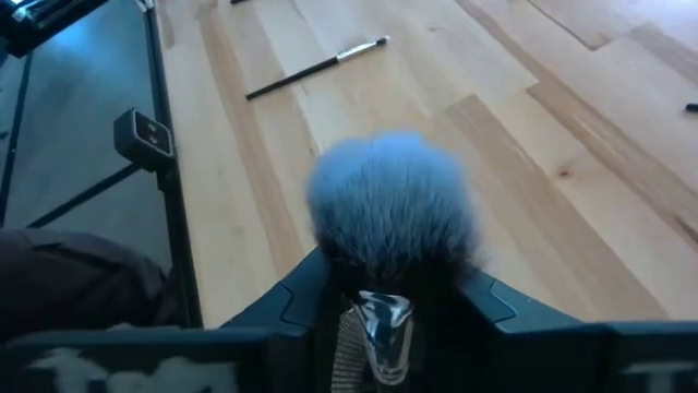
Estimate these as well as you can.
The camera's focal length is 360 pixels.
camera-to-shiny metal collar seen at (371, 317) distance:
7.8cm
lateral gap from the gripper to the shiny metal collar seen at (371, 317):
left: 0.5cm
